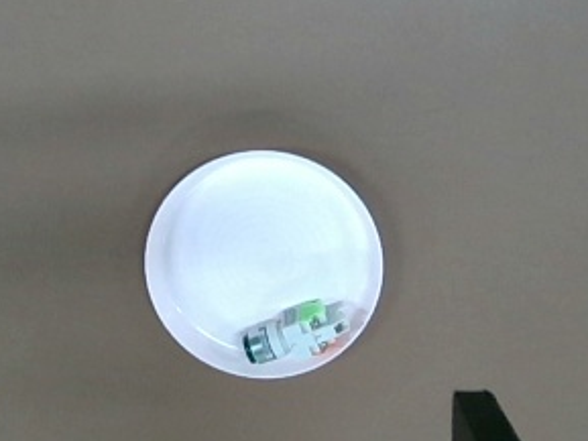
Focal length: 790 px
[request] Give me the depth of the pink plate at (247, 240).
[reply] 62.5 centimetres.
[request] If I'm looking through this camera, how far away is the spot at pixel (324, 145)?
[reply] 60.8 centimetres.
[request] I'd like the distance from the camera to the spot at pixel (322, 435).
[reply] 67.5 centimetres.
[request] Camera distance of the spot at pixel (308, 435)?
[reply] 67.5 centimetres.
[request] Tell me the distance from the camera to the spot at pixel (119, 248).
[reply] 63.5 centimetres.
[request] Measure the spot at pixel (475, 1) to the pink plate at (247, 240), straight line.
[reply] 25.3 centimetres.
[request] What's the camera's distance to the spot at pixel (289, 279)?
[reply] 63.4 centimetres.
